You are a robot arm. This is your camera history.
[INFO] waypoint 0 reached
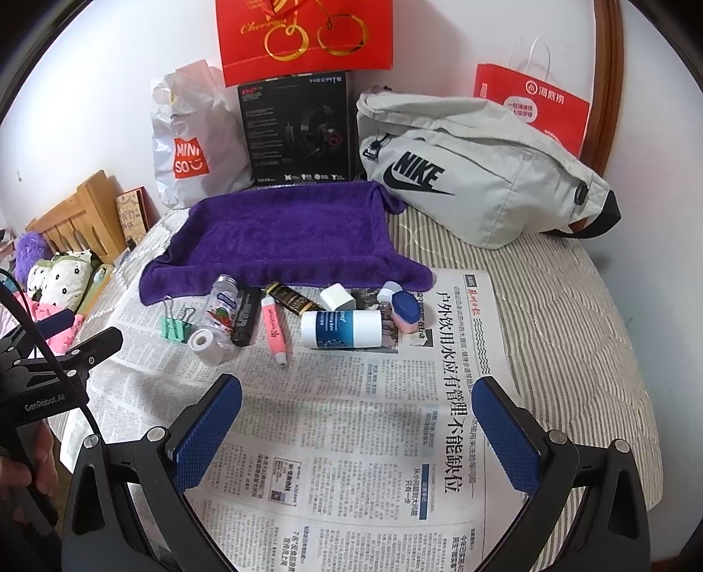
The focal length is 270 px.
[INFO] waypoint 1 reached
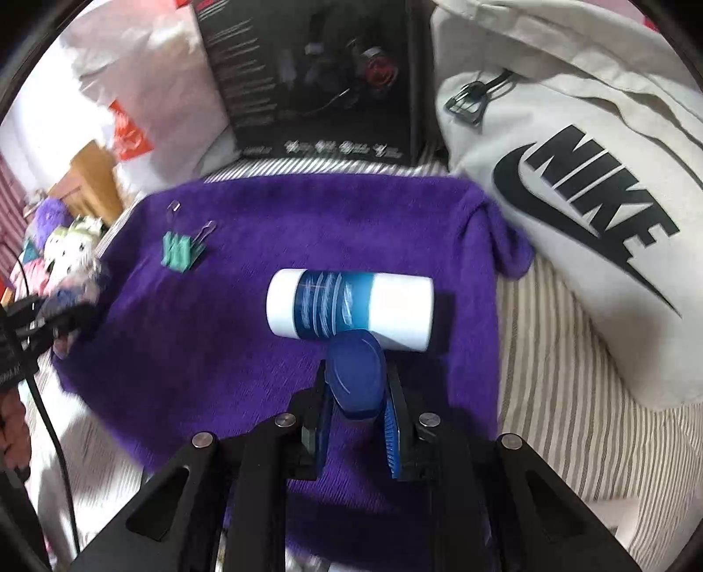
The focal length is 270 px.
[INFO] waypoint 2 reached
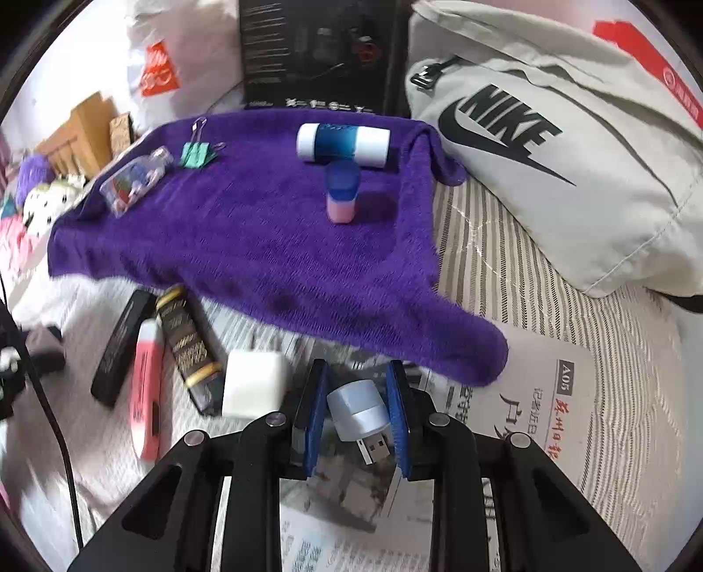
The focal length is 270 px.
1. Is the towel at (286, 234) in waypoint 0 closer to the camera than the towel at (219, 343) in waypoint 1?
No
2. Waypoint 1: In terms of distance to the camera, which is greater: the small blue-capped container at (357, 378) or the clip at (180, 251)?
clip
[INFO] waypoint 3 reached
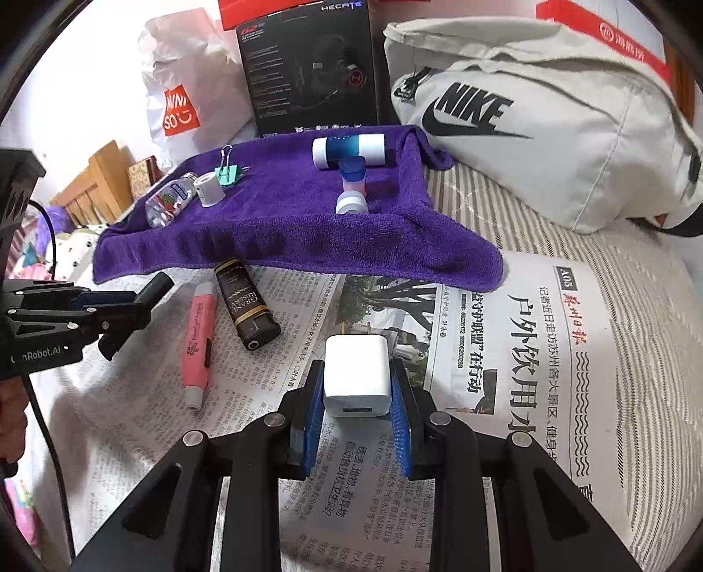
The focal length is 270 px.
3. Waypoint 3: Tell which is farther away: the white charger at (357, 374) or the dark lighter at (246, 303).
dark lighter
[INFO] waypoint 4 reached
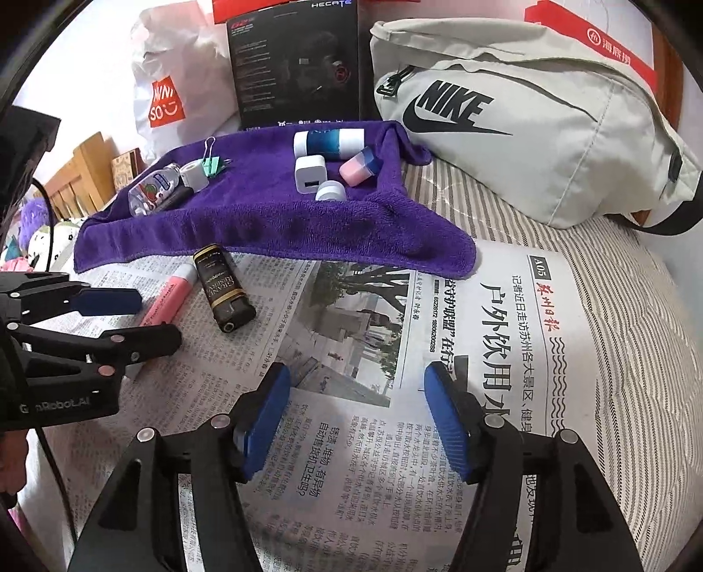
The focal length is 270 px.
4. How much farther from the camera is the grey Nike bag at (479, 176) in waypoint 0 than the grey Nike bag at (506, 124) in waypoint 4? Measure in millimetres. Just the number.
124
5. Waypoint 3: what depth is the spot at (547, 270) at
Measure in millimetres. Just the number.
142
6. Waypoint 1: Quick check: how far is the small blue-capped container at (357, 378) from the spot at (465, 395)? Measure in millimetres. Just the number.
43
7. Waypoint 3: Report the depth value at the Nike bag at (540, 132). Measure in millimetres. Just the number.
150
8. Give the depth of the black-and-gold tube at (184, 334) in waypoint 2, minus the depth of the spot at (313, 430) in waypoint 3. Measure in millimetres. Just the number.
41
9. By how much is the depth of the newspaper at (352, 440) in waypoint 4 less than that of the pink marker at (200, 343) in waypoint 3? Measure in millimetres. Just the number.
32
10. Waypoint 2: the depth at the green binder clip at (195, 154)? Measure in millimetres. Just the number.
205
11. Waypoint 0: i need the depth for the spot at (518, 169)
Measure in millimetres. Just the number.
257
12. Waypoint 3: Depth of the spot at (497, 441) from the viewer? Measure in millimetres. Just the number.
66
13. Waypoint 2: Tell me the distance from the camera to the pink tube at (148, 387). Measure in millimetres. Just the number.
100
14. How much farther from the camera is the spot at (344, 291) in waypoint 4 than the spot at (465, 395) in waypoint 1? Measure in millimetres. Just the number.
56
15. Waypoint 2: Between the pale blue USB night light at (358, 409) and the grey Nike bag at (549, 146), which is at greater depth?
grey Nike bag
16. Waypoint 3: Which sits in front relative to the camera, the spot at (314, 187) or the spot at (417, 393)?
spot at (417, 393)
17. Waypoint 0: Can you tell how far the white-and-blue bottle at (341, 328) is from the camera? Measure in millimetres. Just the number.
239
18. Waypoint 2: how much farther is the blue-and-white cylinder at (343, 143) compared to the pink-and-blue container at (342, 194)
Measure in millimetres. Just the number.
42
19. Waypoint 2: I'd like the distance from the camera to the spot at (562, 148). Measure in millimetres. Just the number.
122
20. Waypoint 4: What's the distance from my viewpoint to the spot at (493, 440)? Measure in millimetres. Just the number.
64
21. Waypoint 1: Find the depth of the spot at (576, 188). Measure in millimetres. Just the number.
97
